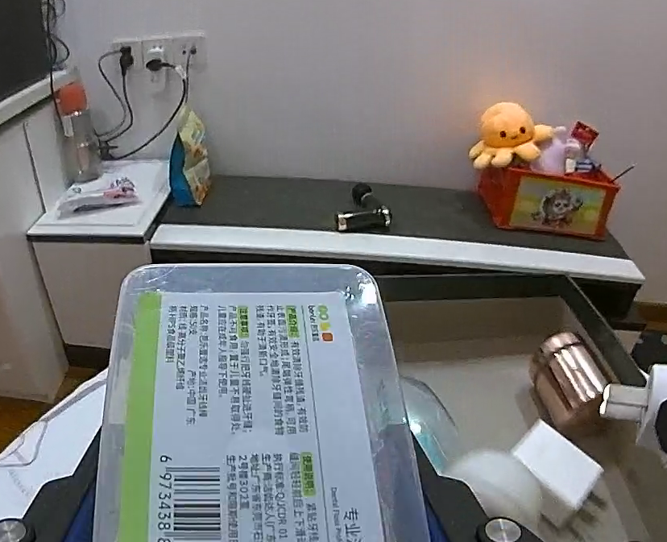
Which one is closer up, the spot at pixel 548,344 or the spot at pixel 20,468? Tell me briefly.
=> Should be the spot at pixel 20,468.
Find the depth of the spot at pixel 200,35. A rough figure will do. Answer in a sentence.
=> The camera is 1112 mm from the spot at pixel 200,35.
How far from the camera would you say the spot at pixel 256,23 is? A rough figure will do. Tell me briefly.
=> Roughly 1103 mm from the viewpoint.
Say whether the spot at pixel 310,2 is located less than 1800 mm from the camera that shot this.
=> yes
what depth is the spot at pixel 391,388 at
A rough figure will do. Answer in a sentence.
=> I'd estimate 95 mm.
